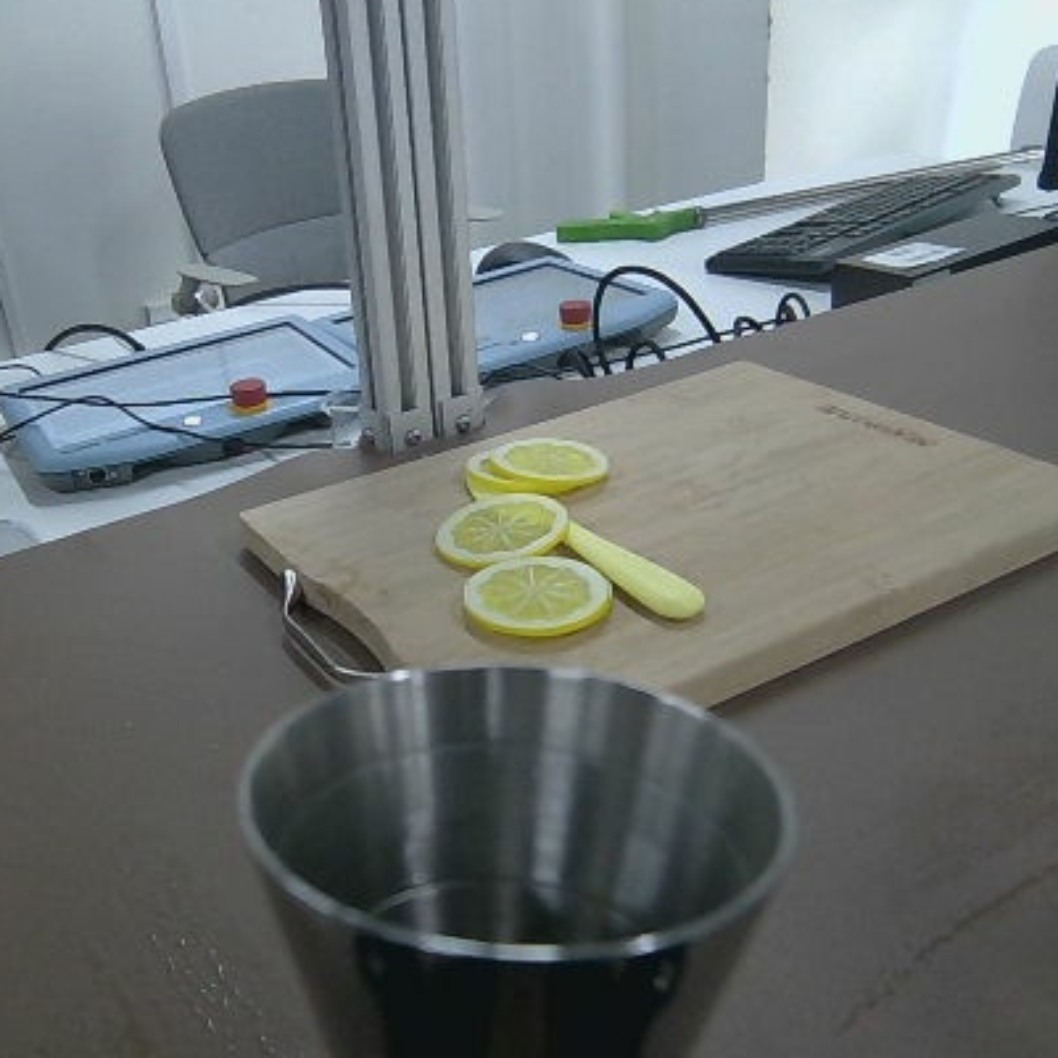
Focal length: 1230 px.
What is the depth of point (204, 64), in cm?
252.7
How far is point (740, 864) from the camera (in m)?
0.172
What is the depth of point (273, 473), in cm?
67.8
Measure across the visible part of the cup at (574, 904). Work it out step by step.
Real size ≈ 6.4 cm
Opposite edges: (278, 904), (763, 904)
Apparent size = 763 - 278 = 485 px
